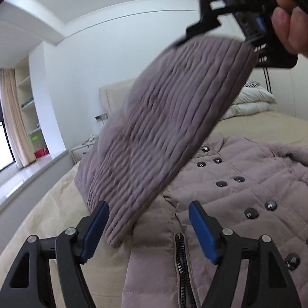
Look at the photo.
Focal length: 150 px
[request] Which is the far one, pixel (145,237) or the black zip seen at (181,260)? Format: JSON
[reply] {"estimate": "pixel (145,237)"}
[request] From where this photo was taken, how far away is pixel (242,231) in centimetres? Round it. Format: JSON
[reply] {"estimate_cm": 18}
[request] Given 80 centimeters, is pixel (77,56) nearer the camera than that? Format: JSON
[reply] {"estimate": false}
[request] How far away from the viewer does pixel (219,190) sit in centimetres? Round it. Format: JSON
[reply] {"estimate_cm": 29}
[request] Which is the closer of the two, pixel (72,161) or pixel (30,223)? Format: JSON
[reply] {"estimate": "pixel (30,223)"}
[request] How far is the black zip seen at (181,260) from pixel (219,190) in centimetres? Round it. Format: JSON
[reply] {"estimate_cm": 18}
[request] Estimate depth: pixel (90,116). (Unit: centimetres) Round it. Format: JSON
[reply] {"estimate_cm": 203}
